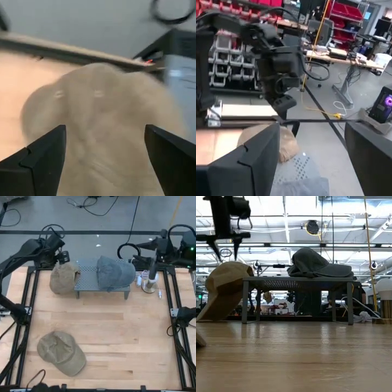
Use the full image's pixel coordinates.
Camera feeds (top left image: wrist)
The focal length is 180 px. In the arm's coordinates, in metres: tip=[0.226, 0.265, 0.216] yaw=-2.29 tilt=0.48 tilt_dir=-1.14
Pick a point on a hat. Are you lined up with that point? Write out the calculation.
Hat: pixel (103, 109)
Going straight down, the gripper lands at: (80, 123)
Gap right in the image ≈ 0.026 m
Gap up in the image ≈ 0.016 m
Image right, in the arm's axes = (cos(yaw), sin(yaw)) = (cos(-2.29), sin(-2.29)) = (-0.659, -0.752)
Image up, in the arm's axes = (-sin(yaw), cos(yaw)) = (0.752, -0.659)
Move = gap right * image right + gap up * image up = 0.026 * (-0.659, -0.752) + 0.016 * (0.752, -0.659) = (-0.005, -0.030) m
New position = tip + move = (0.226, 0.265) + (-0.005, -0.030) = (0.221, 0.235) m
Length of the move = sqrt((-0.005)^2 + (-0.030)^2) = 0.030 m
Lined up (within 0.02 m)? 0.030 >= 0.02, so no
